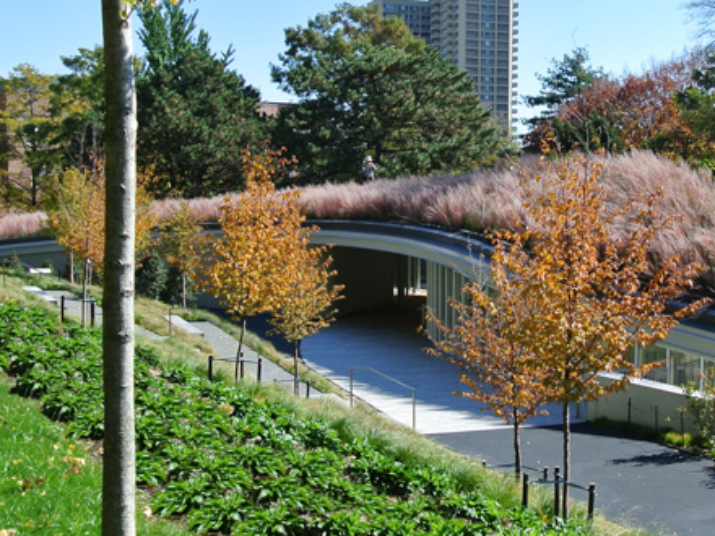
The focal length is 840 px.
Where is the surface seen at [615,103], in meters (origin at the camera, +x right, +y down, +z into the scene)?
(13.37, -8.56, 43.22)

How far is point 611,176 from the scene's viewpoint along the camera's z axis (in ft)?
68.2

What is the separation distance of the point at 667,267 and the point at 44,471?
26.7ft

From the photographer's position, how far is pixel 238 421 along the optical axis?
849 cm

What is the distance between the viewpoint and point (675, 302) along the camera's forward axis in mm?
16695

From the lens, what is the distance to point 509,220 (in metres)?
20.7

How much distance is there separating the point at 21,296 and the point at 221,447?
15.5m

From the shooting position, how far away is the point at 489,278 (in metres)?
18.5

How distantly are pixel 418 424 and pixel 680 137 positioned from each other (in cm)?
2352

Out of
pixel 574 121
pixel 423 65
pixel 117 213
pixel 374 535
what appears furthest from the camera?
pixel 423 65

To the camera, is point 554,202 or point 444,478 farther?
point 554,202

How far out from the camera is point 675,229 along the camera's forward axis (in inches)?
696

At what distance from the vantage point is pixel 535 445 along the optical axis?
50.1 ft

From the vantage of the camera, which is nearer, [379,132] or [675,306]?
[675,306]

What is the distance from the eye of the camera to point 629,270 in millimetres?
10489

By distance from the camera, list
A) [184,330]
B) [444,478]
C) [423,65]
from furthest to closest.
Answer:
[423,65] > [184,330] > [444,478]

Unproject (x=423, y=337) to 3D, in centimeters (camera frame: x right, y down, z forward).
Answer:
(236, 248, 3006)

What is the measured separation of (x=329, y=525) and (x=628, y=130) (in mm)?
34662

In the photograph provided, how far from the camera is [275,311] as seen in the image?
68.3ft

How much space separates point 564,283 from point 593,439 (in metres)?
6.29

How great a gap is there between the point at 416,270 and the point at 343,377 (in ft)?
73.1

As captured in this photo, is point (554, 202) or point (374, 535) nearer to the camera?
point (374, 535)

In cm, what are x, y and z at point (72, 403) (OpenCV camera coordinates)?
(-272, 130, 812)
